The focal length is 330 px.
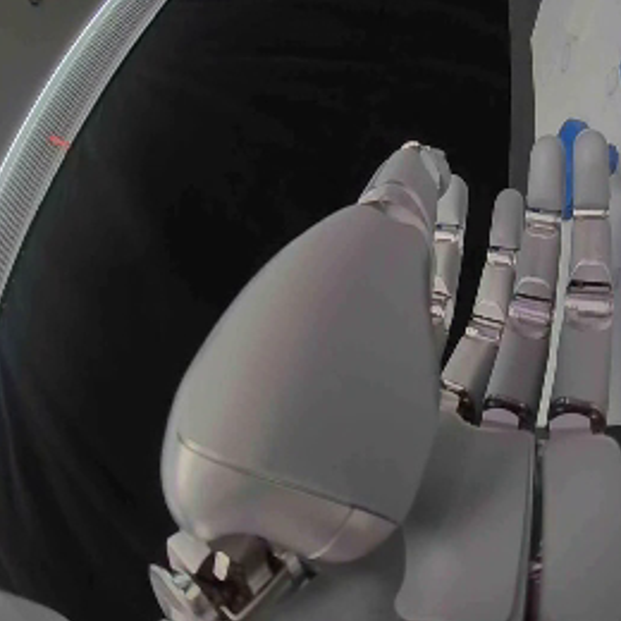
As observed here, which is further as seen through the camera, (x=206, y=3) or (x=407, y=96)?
(x=206, y=3)

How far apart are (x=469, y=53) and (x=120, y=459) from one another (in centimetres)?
120.8

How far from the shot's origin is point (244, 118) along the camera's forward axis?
80.7 centimetres

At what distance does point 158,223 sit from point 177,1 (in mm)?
1005

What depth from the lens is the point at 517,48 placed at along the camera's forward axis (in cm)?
34.2

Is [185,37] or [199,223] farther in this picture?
[185,37]

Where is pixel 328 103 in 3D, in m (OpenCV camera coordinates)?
(0.038, -0.415, 0.736)

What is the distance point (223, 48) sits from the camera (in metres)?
0.921

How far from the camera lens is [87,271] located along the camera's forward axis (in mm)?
863

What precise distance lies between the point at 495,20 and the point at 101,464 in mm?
1443

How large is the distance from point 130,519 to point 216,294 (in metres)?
0.492

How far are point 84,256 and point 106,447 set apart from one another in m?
0.460

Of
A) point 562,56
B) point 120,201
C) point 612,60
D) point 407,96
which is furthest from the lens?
point 120,201

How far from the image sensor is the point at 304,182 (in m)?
0.708

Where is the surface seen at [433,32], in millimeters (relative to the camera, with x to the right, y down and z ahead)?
(332, -606, 691)

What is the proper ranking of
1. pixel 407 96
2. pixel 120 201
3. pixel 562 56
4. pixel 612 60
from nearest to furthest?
pixel 612 60 → pixel 562 56 → pixel 407 96 → pixel 120 201

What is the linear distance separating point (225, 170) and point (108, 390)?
21.60 inches

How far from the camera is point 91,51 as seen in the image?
3.356 ft

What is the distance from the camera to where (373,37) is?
74.5 centimetres

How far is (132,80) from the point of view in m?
1.049

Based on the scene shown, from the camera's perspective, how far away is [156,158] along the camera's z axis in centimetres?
87.9

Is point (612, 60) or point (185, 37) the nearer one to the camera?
point (612, 60)

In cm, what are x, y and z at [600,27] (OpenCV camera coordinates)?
(18.3, -13.3, 11.1)
